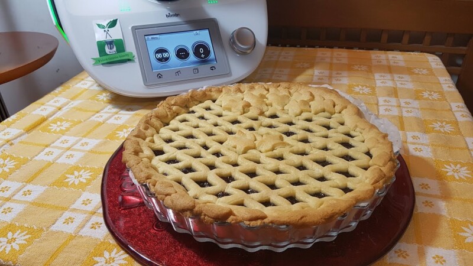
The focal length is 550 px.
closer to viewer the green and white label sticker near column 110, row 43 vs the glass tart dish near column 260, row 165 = The glass tart dish.
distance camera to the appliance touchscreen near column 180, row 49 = 0.788 meters.
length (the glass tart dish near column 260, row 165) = 0.289 meters.
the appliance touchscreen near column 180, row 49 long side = 0.094 meters.
